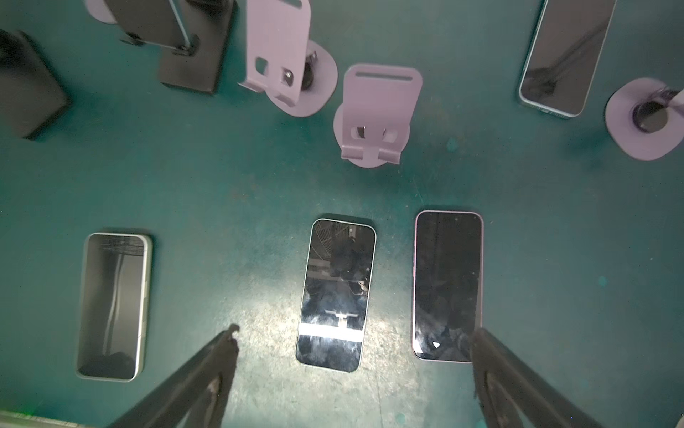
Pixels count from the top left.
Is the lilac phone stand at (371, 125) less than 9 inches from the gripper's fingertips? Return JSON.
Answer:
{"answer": true}
